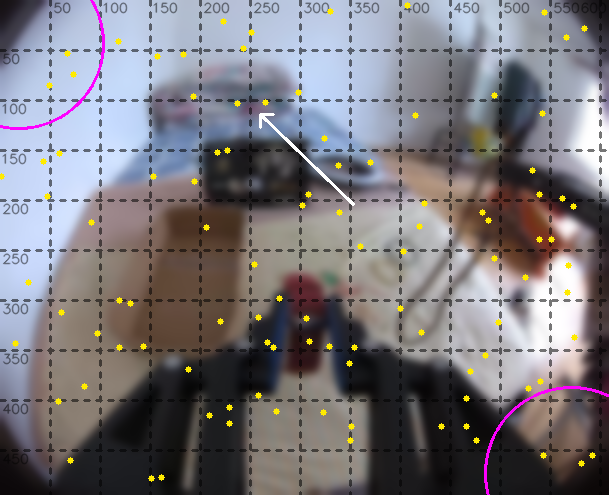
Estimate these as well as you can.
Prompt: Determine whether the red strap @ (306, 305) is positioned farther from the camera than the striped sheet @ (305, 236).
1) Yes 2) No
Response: 2

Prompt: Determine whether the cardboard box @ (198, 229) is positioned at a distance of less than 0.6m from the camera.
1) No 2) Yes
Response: 2

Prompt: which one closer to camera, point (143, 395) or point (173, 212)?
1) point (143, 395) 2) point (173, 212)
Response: 1

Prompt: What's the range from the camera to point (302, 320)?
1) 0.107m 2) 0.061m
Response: 1

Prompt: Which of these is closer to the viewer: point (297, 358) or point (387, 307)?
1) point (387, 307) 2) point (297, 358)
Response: 2

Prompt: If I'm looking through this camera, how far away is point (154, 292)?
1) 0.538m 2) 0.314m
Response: 2

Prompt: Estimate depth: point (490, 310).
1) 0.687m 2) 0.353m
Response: 2

